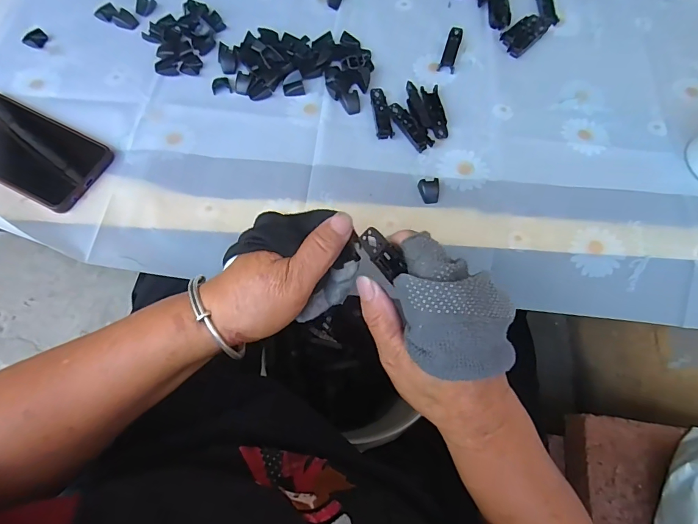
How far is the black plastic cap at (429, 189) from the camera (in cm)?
38.7
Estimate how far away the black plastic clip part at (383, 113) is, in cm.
42.4
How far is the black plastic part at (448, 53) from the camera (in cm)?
45.9
